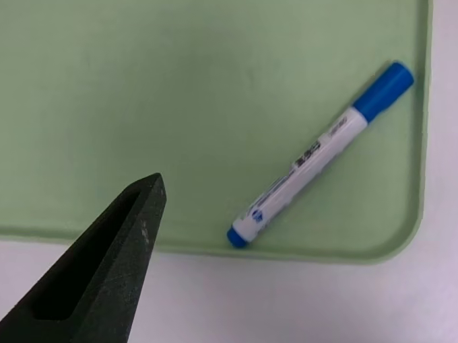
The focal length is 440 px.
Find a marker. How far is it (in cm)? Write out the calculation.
Pixel: (395, 81)
Edge pixels: (231, 244), (407, 69)
Size in the image = √((407 - 231)² + (244 - 69)²) = 248 px
Actual size ≈ 14.4 cm
Distance = focal length × actual size / size in the image = 440 × 14.4 / 248 = 25.5 cm
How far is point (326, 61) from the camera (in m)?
0.272
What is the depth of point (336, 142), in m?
0.255
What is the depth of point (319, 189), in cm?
27.1
